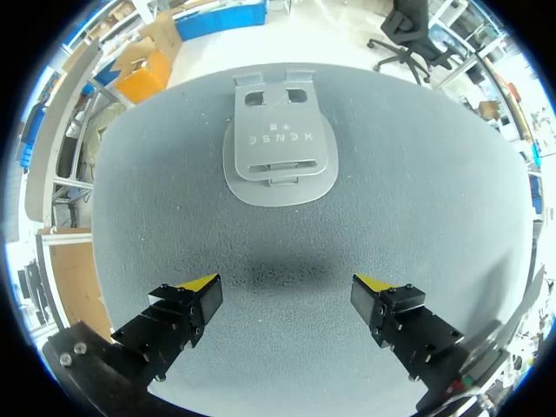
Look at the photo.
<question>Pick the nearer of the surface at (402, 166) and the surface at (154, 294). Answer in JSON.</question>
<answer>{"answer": "surface at (154, 294)"}</answer>
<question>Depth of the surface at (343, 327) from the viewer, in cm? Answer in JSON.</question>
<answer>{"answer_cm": 12.7}</answer>
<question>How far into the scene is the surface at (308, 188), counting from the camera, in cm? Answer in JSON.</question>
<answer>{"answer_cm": 12.9}</answer>
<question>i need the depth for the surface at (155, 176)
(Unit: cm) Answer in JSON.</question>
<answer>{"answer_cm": 12.7}</answer>
